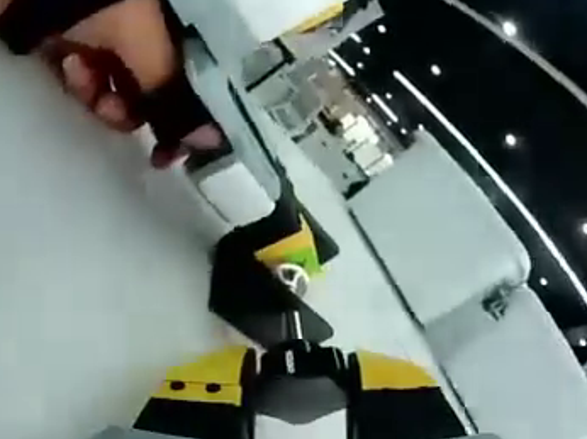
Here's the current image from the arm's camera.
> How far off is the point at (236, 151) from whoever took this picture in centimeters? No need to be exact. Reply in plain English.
13 cm from the camera.
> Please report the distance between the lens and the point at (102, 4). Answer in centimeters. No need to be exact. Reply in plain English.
Somewhere near 9 cm.
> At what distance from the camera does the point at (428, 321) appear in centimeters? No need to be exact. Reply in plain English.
It's 72 cm away.
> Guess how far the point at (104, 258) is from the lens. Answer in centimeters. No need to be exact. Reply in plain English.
About 11 cm.
